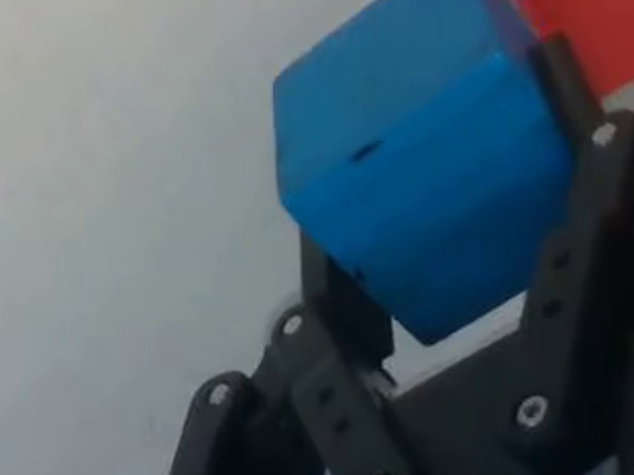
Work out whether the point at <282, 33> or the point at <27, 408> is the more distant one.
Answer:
The point at <27, 408>
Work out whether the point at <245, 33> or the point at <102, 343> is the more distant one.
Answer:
The point at <102, 343>
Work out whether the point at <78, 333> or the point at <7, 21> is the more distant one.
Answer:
The point at <78, 333>
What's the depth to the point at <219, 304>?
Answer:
468 millimeters
